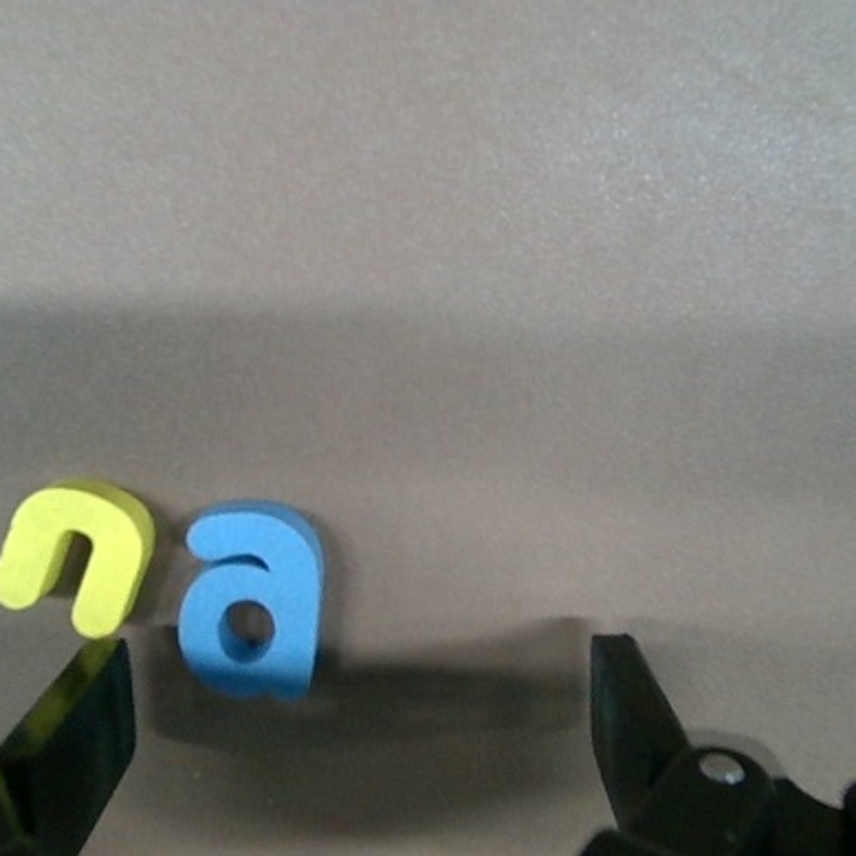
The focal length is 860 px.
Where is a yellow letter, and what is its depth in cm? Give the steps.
Location: (97, 511)
Opposite edges: (9, 528), (141, 577)
Span in the image = √((141 - 9)² + (577 - 528)²) = 141 px
Physical span ≈ 2.4 cm
Distance = focal length · physical span / span in the image = 860 · 2.4 / 141 = 14.6 cm
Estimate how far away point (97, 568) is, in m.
0.144
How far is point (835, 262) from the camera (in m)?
0.150
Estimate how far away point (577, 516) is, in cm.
15.4
